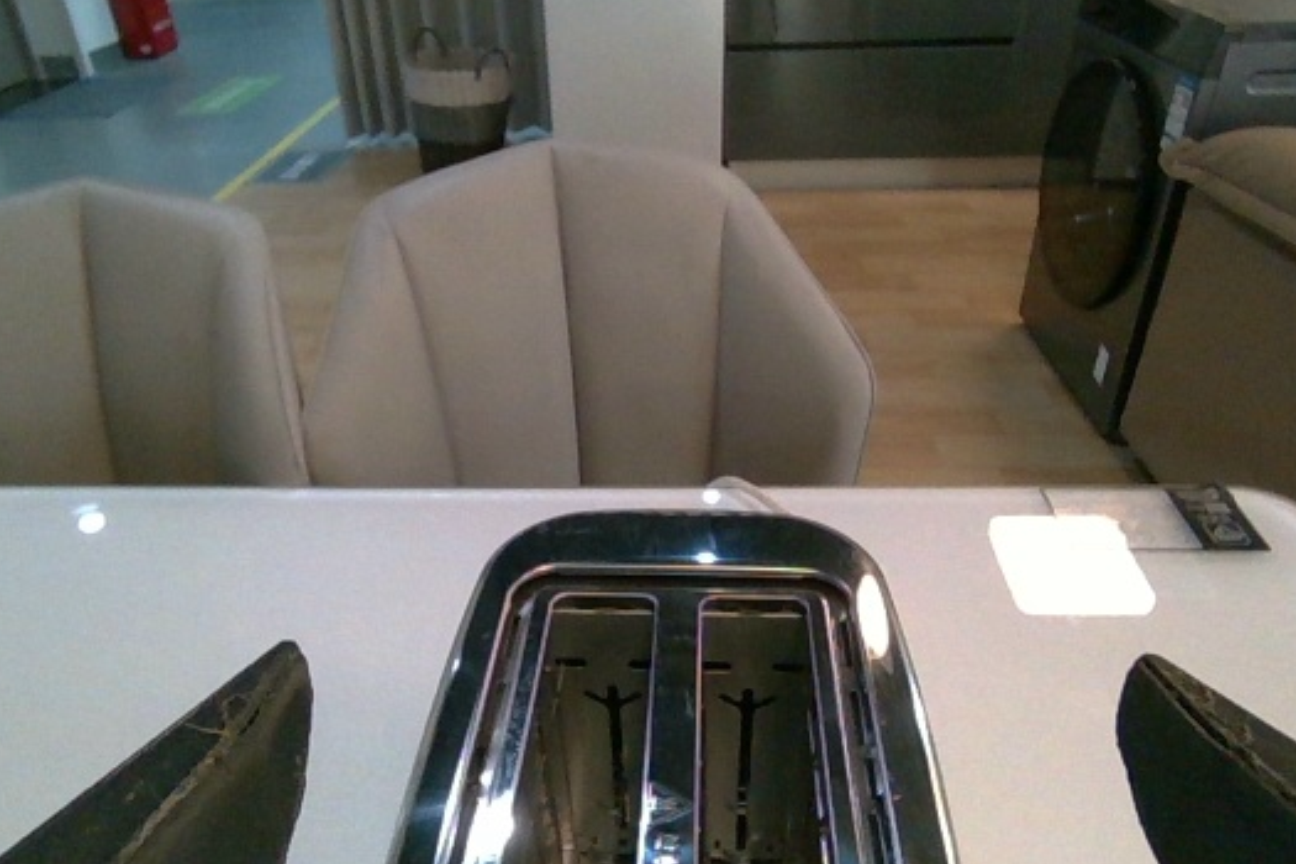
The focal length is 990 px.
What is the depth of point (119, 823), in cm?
7.2
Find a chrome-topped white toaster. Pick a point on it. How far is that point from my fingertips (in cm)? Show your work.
Where the fingertips would meet: pixel (709, 684), depth ~ 10.0 cm
Chrome-topped white toaster: pixel (667, 561), depth ~ 35.0 cm
Ahead = object depth - fingertip depth = 35.0 - 10.0 = 25.0 cm
Right of the fingertips ~ 0.5 cm
Down from the fingertips ~ 1.2 cm
Distance = sqrt(ahead**2 + right**2 + down**2) = sqrt(25.0**2 + 0.5**2 + 1.2**2) = 25.0 cm
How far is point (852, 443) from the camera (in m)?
0.87
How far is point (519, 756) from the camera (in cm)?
29.1
